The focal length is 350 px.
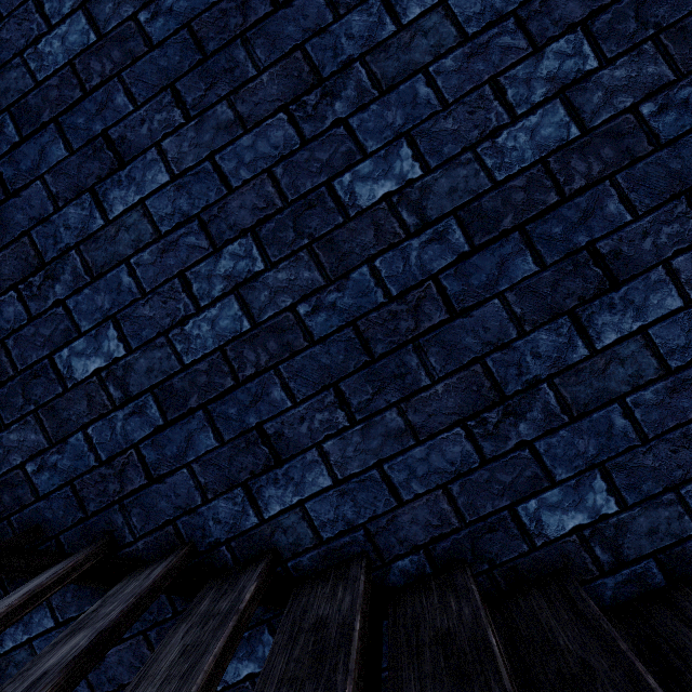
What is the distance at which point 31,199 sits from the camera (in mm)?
1618

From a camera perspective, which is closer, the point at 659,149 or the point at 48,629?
the point at 659,149

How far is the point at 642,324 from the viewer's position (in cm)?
129

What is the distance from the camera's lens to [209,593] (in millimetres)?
1370

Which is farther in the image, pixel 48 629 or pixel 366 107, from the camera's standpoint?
pixel 48 629

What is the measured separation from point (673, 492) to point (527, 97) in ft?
5.22

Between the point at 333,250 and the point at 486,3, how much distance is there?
112cm

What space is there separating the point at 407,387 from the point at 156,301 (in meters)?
1.16

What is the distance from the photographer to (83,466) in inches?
62.7

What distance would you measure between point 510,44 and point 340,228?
0.96 m

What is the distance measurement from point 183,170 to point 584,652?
225cm

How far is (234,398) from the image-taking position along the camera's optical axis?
150 centimetres

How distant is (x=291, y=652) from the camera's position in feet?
3.54

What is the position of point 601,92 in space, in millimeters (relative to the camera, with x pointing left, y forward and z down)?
(-967, 1309, -959)

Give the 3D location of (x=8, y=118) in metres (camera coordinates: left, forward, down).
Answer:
(1.59, 1.63, -1.07)

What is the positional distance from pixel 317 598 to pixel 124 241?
1.69 meters

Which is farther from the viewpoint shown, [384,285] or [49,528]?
[49,528]

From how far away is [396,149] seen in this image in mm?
1406

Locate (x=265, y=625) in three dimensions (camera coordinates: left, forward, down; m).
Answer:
(0.35, 1.49, 1.20)

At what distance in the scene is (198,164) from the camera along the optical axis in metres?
1.51

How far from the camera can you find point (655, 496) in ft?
4.24
